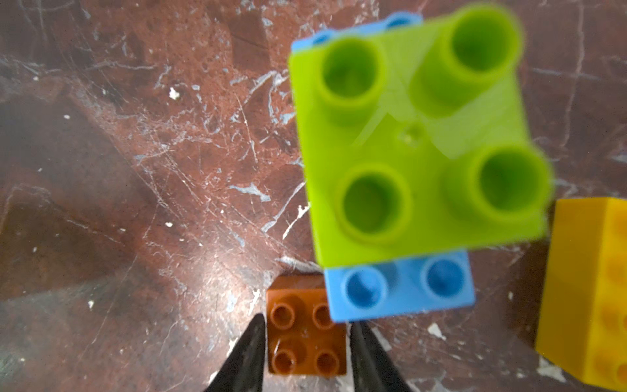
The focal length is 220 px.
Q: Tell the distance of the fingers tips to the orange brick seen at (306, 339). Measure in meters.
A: 0.009 meters
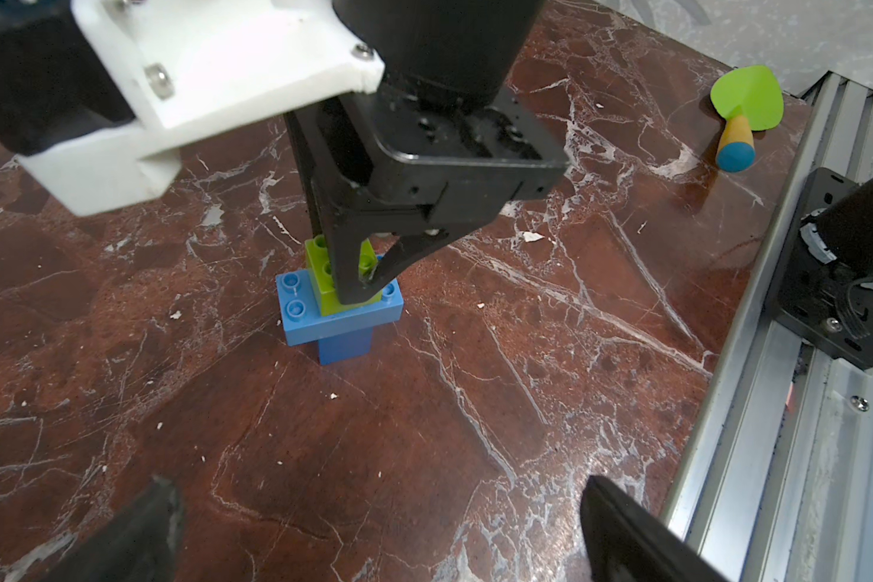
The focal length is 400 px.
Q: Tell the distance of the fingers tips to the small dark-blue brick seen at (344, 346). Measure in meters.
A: 0.150 meters
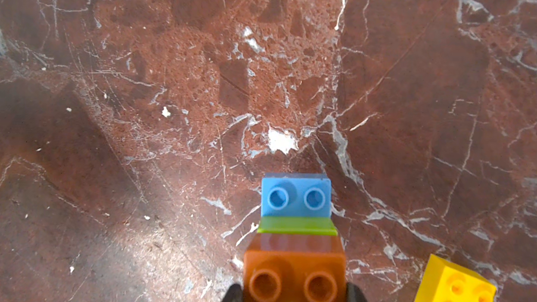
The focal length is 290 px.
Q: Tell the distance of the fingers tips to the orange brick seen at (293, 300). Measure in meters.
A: 0.009 meters
